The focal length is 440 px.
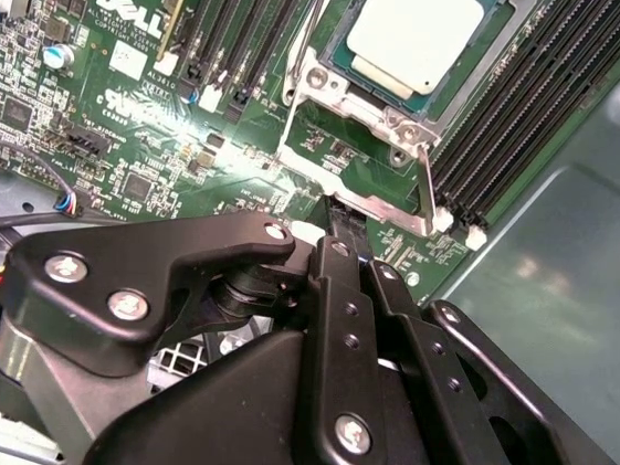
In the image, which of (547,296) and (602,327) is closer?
(602,327)

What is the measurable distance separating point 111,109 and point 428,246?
0.539 ft

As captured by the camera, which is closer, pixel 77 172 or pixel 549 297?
pixel 549 297

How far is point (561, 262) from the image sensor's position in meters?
0.18

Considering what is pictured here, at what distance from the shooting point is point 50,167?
18.7 cm

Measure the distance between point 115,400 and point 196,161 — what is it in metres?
0.15

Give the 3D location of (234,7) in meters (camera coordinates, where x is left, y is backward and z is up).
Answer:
(0.029, -0.170, 0.087)

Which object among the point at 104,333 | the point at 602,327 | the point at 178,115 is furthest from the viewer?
the point at 178,115

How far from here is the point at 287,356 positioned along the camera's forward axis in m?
0.08

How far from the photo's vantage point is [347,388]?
0.07 meters

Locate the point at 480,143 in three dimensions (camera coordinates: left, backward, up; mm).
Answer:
(-76, -198, 40)

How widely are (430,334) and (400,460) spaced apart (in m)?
0.04

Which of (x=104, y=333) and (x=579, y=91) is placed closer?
(x=104, y=333)

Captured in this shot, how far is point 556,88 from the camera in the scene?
7.38 inches

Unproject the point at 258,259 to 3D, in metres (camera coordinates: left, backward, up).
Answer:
(0.013, -0.109, -0.007)

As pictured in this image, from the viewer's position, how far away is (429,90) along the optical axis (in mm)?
180

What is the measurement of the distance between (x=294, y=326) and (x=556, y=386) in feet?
0.34

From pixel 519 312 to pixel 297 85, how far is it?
5.23 inches

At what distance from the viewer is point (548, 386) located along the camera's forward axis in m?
0.16

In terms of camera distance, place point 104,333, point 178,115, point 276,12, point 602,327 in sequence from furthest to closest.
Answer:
point 178,115, point 276,12, point 602,327, point 104,333

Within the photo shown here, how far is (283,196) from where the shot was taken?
8.34 inches

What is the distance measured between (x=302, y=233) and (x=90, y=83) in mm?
120

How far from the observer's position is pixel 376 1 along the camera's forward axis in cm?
16.6
